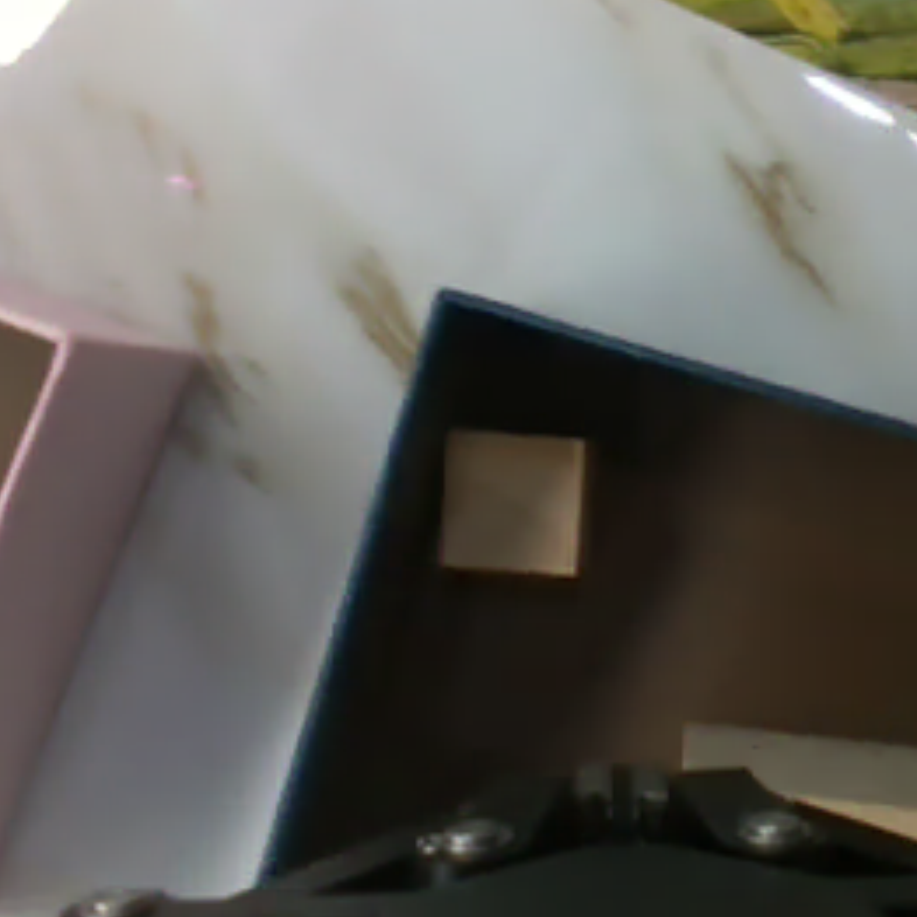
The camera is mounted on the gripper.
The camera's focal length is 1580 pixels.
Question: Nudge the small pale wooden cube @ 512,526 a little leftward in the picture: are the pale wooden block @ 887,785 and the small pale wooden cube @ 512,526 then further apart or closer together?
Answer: further apart

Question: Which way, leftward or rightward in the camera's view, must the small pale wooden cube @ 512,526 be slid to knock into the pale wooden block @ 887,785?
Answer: rightward

